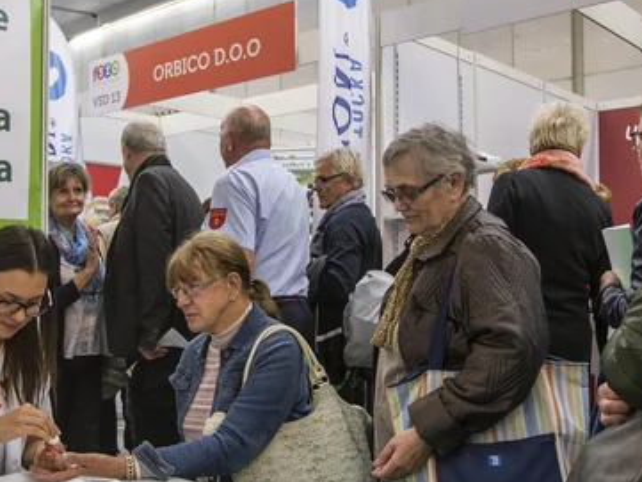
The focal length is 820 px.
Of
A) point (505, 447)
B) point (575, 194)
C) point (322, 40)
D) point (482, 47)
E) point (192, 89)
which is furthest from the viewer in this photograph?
point (482, 47)

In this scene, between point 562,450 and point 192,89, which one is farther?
point 192,89

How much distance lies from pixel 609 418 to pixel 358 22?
8.74 ft

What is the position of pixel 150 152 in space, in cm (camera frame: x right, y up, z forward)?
(-68, 35, 331)

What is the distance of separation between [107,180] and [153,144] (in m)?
6.23

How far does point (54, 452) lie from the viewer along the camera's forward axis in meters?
1.81

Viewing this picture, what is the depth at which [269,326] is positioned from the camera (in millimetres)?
1968

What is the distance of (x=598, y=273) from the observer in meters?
2.84

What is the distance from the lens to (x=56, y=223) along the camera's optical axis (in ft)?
11.0

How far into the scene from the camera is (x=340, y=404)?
1941mm

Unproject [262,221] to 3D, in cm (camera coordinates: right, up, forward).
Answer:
(-22, 7, 314)

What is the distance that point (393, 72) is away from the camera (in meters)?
4.28

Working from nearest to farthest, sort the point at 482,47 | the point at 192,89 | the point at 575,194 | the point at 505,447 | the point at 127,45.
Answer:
the point at 505,447
the point at 575,194
the point at 192,89
the point at 482,47
the point at 127,45

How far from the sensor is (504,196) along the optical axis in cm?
277

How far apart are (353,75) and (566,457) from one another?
87.6 inches

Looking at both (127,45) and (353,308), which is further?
(127,45)

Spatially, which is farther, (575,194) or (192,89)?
(192,89)

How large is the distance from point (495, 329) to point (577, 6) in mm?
1748

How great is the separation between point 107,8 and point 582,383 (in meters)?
11.4

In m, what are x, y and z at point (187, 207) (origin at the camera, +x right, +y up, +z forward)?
(-0.49, 0.12, 3.06)

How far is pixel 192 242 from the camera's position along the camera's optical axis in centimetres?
205

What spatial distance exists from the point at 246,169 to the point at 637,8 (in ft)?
23.5

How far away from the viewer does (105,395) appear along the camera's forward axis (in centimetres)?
330
